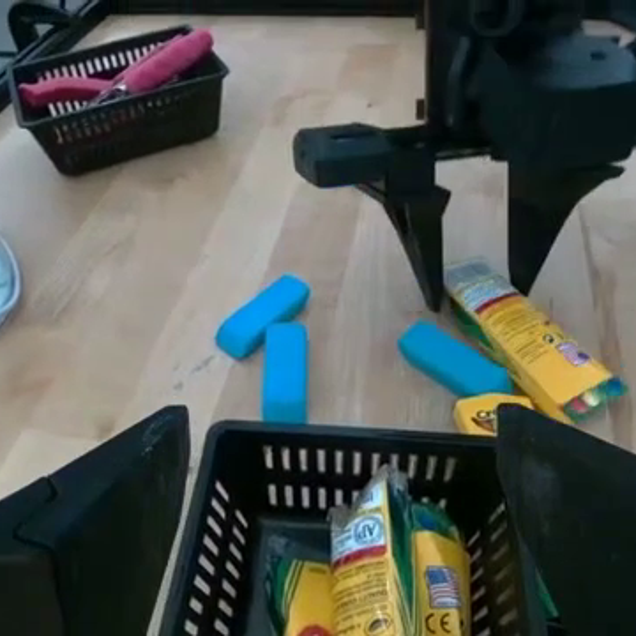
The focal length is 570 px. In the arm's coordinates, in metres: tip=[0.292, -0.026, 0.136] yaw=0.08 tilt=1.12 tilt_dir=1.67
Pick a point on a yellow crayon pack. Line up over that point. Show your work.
Yellow crayon pack: at (560, 377)
Where the gripper would land: (329, 620)
Error right in the image ≈ 0.117 m
Error up in the image ≈ 0.111 m
Image right, in the arm's axes = (cos(yaw), sin(yaw)) = (cos(0.08), sin(0.08)) = (0.997, 0.080)
Image up, in the arm's axes = (-sin(yaw), cos(yaw)) = (-0.080, 0.997)
Move = error right · image right + error up · image up = 0.117 · (0.997, 0.080) + 0.111 · (-0.080, 0.997) = (0.108, 0.120) m
New position = tip + move = (0.292, -0.026) + (0.108, 0.120) = (0.400, 0.094) m
Distance to move = √(0.108² + 0.120²) = 0.161 m
Lined up before the move (within 0.02 m)? 0.161 ≥ 0.02, so no
